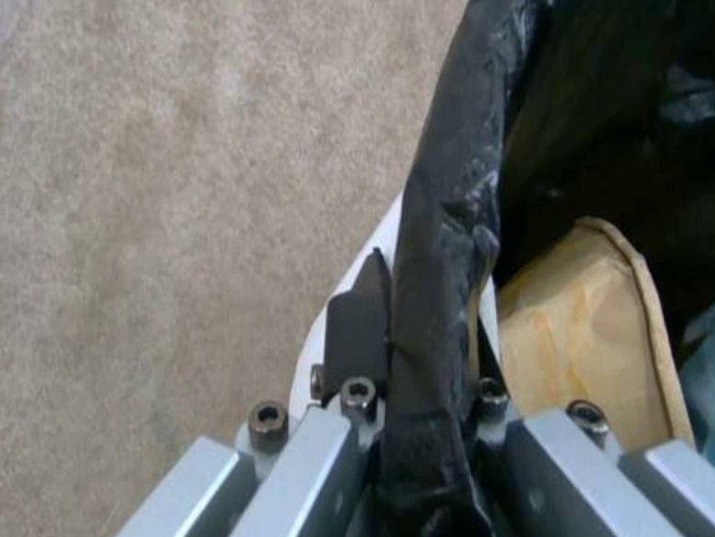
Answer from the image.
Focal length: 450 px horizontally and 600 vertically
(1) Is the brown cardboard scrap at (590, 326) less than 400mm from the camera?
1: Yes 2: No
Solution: 1
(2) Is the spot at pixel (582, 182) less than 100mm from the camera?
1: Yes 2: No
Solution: 2
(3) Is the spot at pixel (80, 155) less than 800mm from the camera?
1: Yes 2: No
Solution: 1
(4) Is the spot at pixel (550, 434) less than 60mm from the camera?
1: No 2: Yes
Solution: 1
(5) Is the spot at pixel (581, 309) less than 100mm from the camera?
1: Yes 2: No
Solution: 2
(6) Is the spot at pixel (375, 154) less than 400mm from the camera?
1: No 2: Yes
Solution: 1
